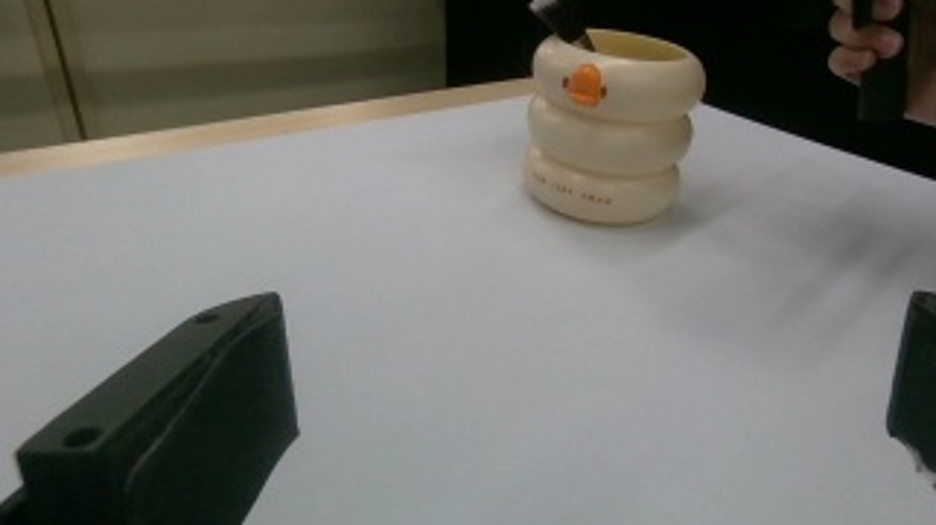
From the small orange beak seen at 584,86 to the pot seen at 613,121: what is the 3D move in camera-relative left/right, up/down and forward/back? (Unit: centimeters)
Right 1.7 cm; down 1.6 cm; forward 1.1 cm.
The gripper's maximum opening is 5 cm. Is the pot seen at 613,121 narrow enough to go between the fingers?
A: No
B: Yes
A
